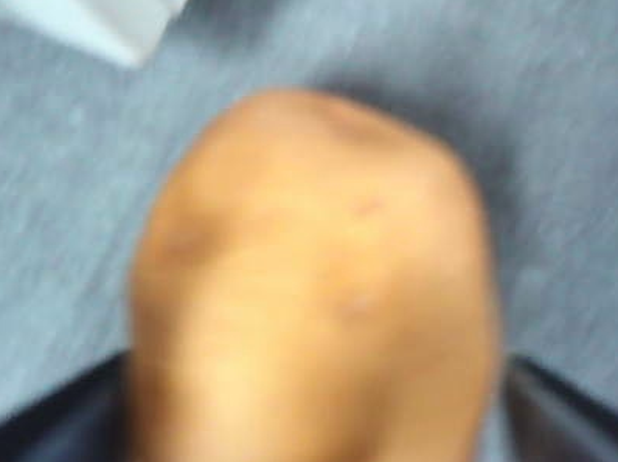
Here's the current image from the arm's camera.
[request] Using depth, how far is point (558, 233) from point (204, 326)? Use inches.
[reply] 3.5 in
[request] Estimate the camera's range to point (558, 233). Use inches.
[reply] 6.0 in
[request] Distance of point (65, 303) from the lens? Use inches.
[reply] 6.2 in
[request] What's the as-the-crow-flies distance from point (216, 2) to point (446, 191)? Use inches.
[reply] 3.3 in
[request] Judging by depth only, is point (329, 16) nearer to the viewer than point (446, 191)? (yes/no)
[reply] No
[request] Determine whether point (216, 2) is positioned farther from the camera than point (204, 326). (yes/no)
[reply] Yes
